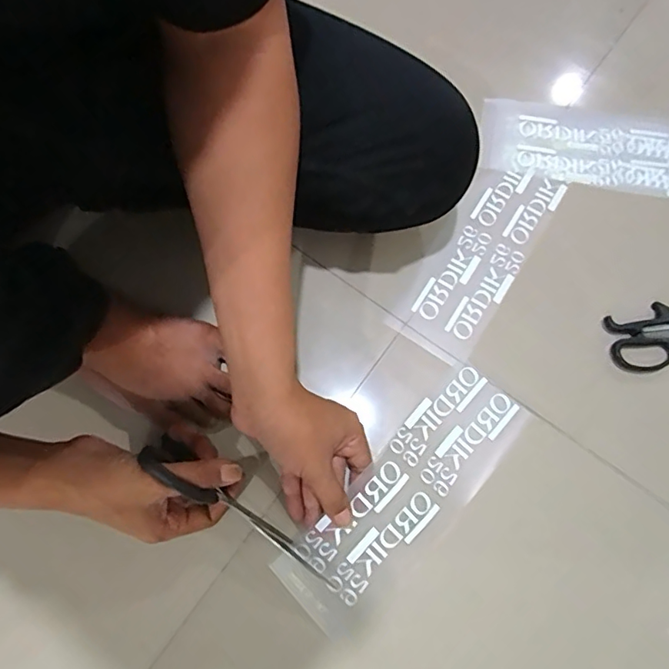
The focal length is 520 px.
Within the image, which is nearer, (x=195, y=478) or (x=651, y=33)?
(x=195, y=478)

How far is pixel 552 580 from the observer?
0.471m

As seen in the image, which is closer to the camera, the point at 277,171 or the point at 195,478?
the point at 277,171

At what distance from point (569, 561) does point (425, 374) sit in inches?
8.81

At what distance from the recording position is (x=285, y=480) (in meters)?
0.462

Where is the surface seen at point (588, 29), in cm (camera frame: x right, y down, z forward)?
(31.8, -38.2, 64.8)

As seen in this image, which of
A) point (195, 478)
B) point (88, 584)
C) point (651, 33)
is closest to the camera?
point (195, 478)

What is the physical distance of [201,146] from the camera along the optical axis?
0.360 metres

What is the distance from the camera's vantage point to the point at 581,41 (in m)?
0.659

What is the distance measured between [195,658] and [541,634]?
1.003ft

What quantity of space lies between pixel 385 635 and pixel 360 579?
6.2 cm

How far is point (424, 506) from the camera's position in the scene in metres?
0.471

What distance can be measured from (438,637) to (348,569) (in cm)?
10.6

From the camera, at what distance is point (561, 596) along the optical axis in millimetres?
465

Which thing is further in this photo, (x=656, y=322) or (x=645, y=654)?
(x=656, y=322)

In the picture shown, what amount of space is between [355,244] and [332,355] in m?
0.124

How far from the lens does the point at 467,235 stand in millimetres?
557

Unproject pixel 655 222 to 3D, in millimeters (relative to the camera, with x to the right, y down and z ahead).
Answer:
(350, -122, 564)

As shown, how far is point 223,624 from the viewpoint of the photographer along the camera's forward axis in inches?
18.29

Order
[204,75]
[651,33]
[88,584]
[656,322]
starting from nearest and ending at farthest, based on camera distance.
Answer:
[204,75] → [88,584] → [656,322] → [651,33]

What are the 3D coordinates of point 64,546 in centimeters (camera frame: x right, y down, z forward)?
(-24.7, 19.3, 47.3)

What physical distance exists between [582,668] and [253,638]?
0.941ft

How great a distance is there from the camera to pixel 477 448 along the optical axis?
1.625 ft
